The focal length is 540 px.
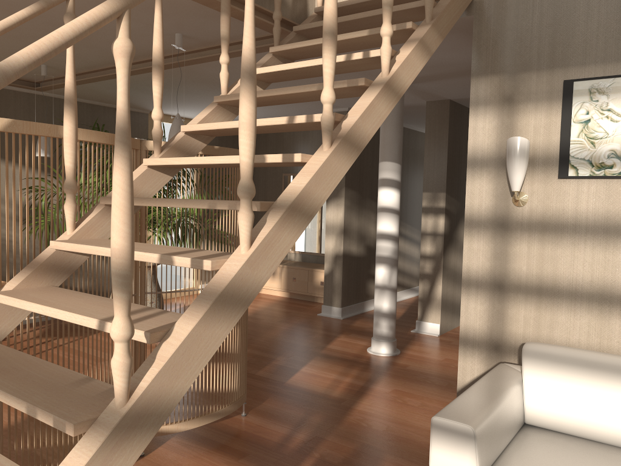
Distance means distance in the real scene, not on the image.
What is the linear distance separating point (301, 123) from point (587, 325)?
1771mm

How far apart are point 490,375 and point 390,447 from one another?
84 cm

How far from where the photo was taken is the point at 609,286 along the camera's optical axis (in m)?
2.63

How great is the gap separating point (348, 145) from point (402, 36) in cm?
97

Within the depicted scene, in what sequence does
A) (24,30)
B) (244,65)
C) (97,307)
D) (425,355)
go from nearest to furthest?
(244,65) → (97,307) → (24,30) → (425,355)

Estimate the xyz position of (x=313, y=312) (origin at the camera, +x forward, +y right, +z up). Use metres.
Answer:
(6.52, 0.04, -0.96)

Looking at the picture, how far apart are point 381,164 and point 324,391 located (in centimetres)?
202

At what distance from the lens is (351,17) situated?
293 cm

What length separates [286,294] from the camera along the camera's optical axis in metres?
7.44

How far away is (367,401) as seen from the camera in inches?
144

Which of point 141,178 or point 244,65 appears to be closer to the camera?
point 244,65

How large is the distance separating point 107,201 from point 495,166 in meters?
1.99

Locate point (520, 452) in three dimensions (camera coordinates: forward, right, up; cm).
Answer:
(212, 83, -86)

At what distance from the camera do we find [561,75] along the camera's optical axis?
107 inches

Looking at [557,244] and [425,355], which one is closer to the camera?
[557,244]

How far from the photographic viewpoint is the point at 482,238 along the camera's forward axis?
2.98 m

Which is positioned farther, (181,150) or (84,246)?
(181,150)

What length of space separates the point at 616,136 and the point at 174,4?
2.48 metres

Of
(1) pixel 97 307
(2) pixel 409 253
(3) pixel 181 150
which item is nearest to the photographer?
(1) pixel 97 307

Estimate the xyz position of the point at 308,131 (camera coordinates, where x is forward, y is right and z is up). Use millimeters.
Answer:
(7697, -22, 1445)

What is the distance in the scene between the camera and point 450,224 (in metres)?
5.59

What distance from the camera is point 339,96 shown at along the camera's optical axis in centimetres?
243

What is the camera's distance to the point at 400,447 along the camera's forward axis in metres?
3.00
